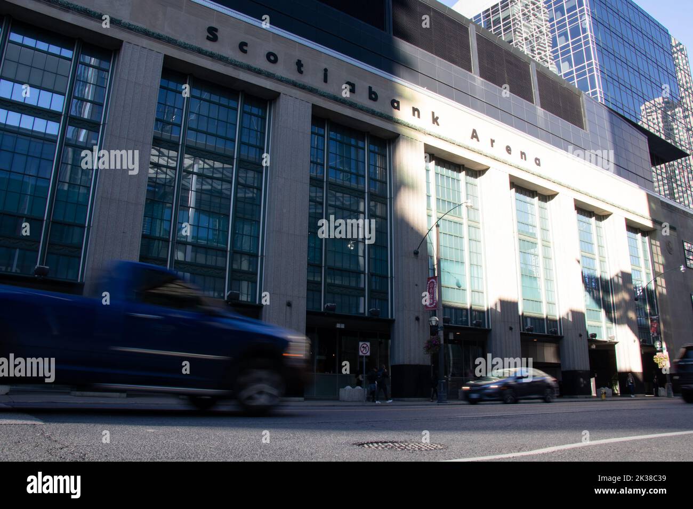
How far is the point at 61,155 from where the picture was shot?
20281mm

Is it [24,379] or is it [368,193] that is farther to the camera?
[368,193]

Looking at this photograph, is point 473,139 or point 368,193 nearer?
point 368,193

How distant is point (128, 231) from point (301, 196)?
27.8 feet

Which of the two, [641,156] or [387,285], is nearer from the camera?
[387,285]

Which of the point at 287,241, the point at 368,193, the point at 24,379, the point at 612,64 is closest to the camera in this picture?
the point at 24,379

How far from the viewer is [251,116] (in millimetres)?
26000

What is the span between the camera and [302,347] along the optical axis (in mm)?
9391

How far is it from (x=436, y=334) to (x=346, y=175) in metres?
10.0

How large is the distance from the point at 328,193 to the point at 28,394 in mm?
16634

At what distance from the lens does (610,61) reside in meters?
71.6

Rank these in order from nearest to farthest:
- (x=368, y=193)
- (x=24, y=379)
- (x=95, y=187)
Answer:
(x=24, y=379) < (x=95, y=187) < (x=368, y=193)

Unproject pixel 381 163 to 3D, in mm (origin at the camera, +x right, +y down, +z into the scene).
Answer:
(2088, -5436, 30281)

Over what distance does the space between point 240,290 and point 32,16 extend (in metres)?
14.0

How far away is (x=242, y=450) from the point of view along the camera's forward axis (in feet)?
14.8

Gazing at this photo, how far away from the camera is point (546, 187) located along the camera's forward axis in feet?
125

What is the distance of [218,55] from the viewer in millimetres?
24156

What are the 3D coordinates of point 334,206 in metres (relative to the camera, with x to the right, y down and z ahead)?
(-0.65, -2.61, 27.42)

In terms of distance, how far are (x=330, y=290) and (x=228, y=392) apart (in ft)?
58.0

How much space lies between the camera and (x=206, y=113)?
24422 mm

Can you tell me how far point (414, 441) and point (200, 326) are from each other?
4.23m

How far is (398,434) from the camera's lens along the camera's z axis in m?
6.45

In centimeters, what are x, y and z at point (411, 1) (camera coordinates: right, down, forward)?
(441, -1709, 3422)
